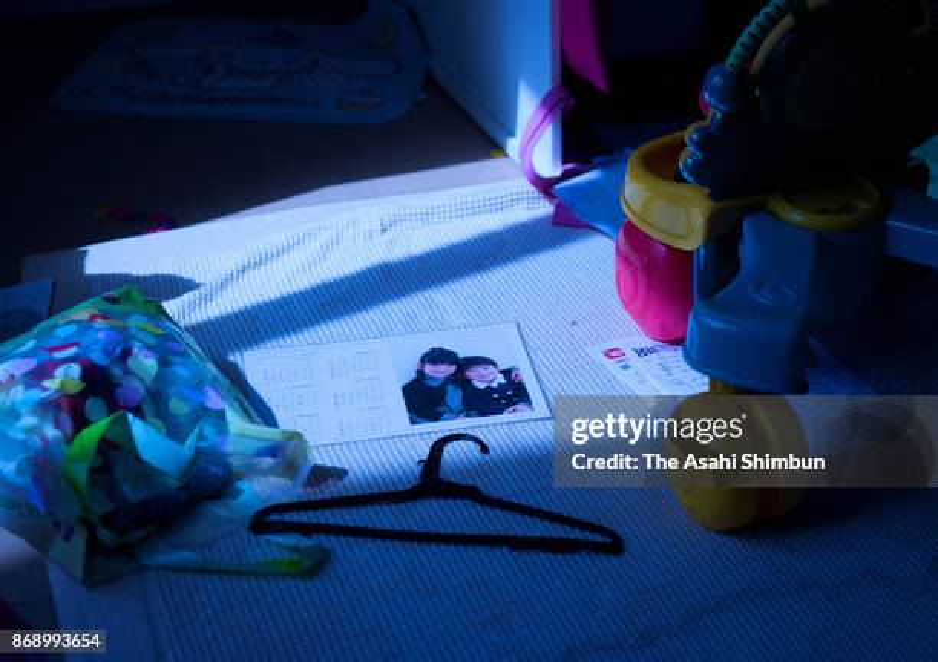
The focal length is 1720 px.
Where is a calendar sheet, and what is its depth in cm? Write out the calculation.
Pixel: (397, 383)
Opposite edges: (256, 389), (535, 377)
Apparent size = √((535 - 256)² + (389 - 377)²) = 279 px
Real size ≈ 32.4 cm
Distance from the camera = focal length · real size / apparent size = 1720 · 32.4 / 279 = 199.7 cm
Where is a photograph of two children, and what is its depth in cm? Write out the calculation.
Pixel: (466, 377)
Opposite edges: (397, 371), (538, 385)
Apparent size = √((538 - 397)² + (385 - 371)²) = 142 px
Real size ≈ 16.5 cm
Distance from the camera = focal length · real size / apparent size = 1720 · 16.5 / 142 = 199.9 cm
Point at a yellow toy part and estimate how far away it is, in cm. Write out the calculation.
Pixel: (675, 198)
Opposite edges: (629, 167), (725, 230)
Apparent size = √((725 - 629)² + (230 - 167)²) = 115 px
Real size ≈ 12.8 cm
Distance from the camera = focal length · real size / apparent size = 1720 · 12.8 / 115 = 191.4 cm
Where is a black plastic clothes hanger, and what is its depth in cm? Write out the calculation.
Pixel: (437, 492)
Opposite edges: (262, 507), (621, 538)
Apparent size = √((621 - 262)² + (538 - 507)²) = 360 px
Real size ≈ 38.3 cm
Distance from the camera = focal length · real size / apparent size = 1720 · 38.3 / 360 = 183.0 cm
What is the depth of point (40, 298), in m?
2.178
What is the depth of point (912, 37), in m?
1.823
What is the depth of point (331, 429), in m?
1.928
